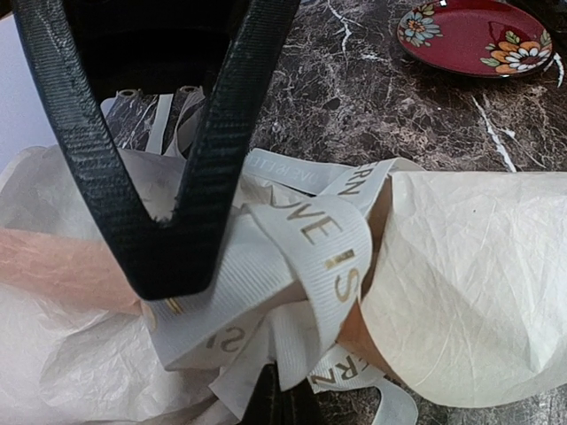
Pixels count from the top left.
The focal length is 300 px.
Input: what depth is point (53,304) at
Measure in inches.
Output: 4.6 inches.
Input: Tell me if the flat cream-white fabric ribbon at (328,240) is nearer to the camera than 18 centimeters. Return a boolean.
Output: True
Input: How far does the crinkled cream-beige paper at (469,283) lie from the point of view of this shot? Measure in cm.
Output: 7.1 centimeters.
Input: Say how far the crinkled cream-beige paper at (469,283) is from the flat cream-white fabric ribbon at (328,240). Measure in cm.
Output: 4.3 centimeters.
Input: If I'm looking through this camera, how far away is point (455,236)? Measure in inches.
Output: 3.1 inches.
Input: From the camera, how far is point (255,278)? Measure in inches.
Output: 2.8 inches.
